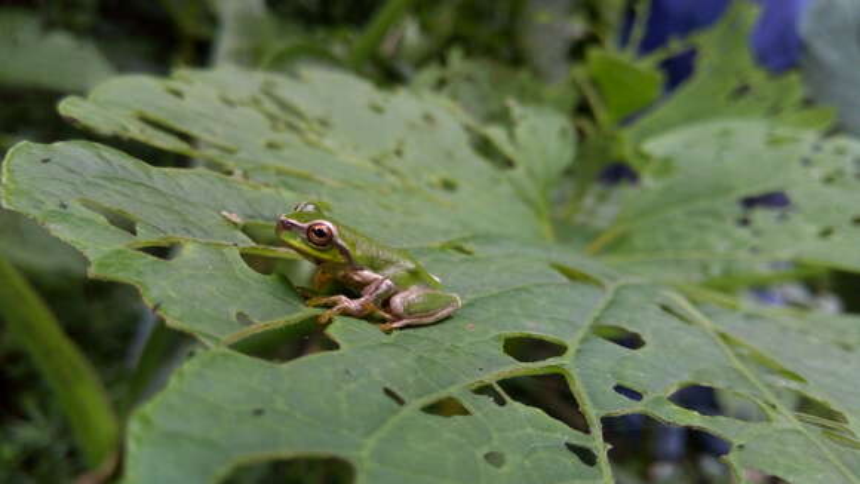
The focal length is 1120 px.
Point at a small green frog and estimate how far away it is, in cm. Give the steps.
Location: (364, 273)
Edge pixels: (278, 224), (444, 318)
Size in the image = √((444 − 278)² + (318 − 224)²) = 191 px
Real size ≈ 3.2 cm
Distance = focal length × real size ÷ size in the image = 1120 × 3.2 ÷ 191 = 18.8 cm
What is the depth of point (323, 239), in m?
0.19
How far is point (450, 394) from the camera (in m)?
0.16
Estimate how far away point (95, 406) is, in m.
0.24
